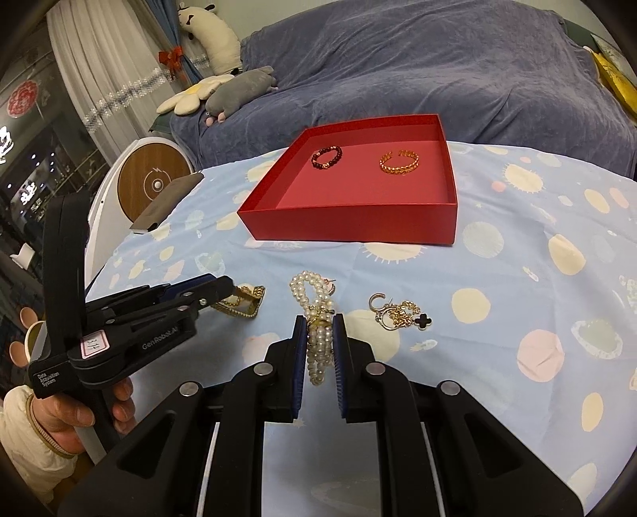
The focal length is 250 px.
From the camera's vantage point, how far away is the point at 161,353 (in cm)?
10.5

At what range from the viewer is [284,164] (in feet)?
1.182

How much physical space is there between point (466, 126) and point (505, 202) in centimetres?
56.7

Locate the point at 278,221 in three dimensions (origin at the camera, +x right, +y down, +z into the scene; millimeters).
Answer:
(-45, -41, 268)

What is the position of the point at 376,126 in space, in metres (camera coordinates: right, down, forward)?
(0.096, -0.221, 0.360)

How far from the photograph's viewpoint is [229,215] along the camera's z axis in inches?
14.79

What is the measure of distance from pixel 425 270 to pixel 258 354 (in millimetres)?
167

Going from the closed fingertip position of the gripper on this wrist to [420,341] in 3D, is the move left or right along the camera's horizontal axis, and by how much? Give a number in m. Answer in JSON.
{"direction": "right", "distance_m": 0.077}

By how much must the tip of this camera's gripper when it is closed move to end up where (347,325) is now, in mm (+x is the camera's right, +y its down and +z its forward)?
(23, 19, 69)

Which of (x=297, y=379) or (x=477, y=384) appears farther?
(x=477, y=384)

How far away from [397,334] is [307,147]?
1.192 ft

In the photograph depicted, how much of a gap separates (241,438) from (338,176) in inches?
13.81

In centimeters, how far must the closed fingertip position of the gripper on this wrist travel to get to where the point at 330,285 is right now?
10.2

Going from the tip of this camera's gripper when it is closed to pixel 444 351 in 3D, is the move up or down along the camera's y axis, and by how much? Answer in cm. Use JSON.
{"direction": "down", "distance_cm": 3.4}

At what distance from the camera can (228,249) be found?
1.037ft

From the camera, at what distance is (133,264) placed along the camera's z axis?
0.401 meters

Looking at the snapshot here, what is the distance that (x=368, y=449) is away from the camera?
127 millimetres

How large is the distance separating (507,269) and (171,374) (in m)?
0.353

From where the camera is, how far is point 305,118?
81.5 centimetres

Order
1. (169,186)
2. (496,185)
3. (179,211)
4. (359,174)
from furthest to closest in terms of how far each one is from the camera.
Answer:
(169,186) > (179,211) > (359,174) > (496,185)

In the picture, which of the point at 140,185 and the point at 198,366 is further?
the point at 140,185

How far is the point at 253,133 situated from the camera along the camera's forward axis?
93.3 centimetres

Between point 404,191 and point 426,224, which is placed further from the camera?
point 404,191

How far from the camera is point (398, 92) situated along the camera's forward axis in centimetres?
64.0

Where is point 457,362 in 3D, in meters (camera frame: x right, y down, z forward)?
(0.102, 0.076, 0.148)

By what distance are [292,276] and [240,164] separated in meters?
0.373

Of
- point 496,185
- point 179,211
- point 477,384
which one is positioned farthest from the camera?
point 179,211
